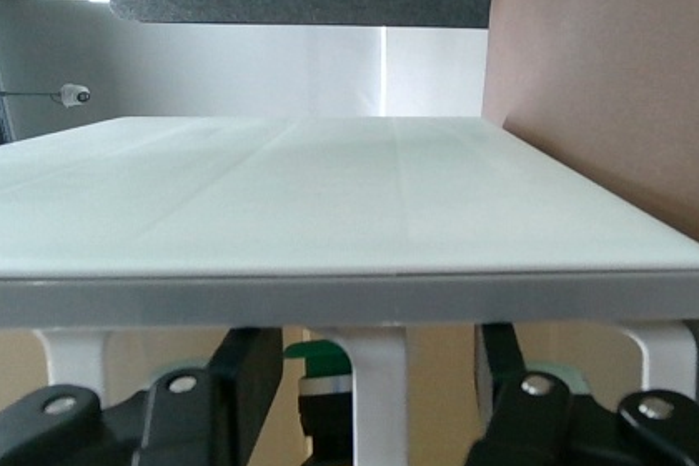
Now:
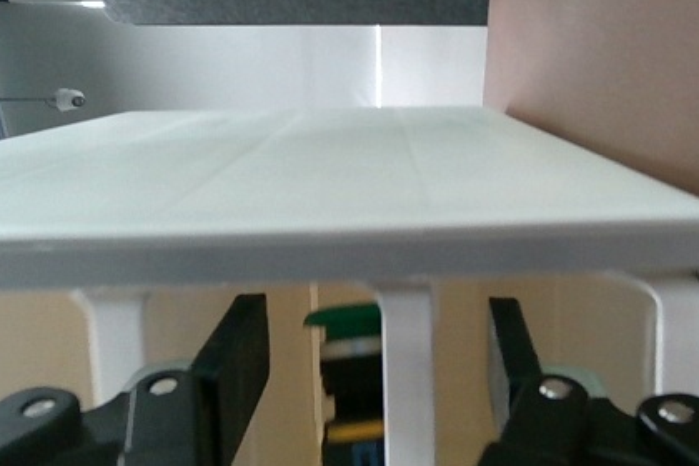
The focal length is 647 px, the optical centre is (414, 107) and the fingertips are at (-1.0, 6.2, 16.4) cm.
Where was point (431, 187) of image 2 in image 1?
[413, 218]
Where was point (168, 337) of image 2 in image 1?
[131, 374]
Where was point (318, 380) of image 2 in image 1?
[297, 415]
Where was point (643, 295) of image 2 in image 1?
[630, 342]
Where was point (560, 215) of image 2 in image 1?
[542, 260]
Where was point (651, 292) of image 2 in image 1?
[638, 341]
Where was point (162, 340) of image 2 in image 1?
[124, 378]
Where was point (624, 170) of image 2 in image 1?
[616, 202]
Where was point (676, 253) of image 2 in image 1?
[664, 303]
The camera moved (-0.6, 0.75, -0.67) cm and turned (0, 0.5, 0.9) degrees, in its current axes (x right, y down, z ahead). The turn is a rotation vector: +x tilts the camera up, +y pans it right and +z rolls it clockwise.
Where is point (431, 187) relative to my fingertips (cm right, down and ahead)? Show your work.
Same point in image 1: (413, 218)
Lens distortion: small
With the camera's turn undone = (413, 218) rotated by (0, -0.5, -0.9) degrees = (409, 218)
Parallax in y = 218 − 187 = 31 px
Pixels from centre = 218 − 107 = 111 px
Depth = (focal length × move down − pixels from centre × move ahead) ÷ parallax = (647 × 0.75 − 111 × (-0.67)) ÷ 31 = (485.25 − (-74.37)) ÷ 31 = 559.62 ÷ 31 = 18.1 cm
Right of the camera = (x − centre x) × depth ÷ focal length = (431 − 414) × 18.1 ÷ 647 = 0.5 cm
Down from the camera = (y − centre y) × depth ÷ focal length = (187 − 107) × 18.1 ÷ 647 = 2.2 cm
Offset = (right, down, depth) − fingertips = (0.5, 2.2, 18.1) − (-1.0, 6.2, 16.4) = (1.5, -4.0, 1.7) cm
Between the fingers? no
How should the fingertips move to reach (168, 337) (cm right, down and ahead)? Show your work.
Same point in image 1: (131, 374)
Lens distortion: small
With the camera's turn undone = (131, 374) rotated by (0, -0.5, -0.9) degrees = (129, 379)
Parallax in y = 379 − 337 = 42 px
Pixels from centre = 379 − 107 = 272 px
Depth = (focal length × move down − pixels from centre × move ahead) ÷ parallax = (647 × 0.75 − 272 × (-0.67)) ÷ 42 = (485.25 − (-182.24)) ÷ 42 = 667.49 ÷ 42 = 15.9 cm
Right of the camera = (x − centre x) × depth ÷ focal length = (168 − 414) × 15.9 ÷ 647 = -6.0 cm
Down from the camera = (y − centre y) × depth ÷ focal length = (337 − 107) × 15.9 ÷ 647 = 5.7 cm
Offset = (right, down, depth) − fingertips = (-6.0, 5.7, 15.9) − (-1.0, 6.2, 16.4) = (-5.0, -0.5, -0.5) cm
Between the fingers? no
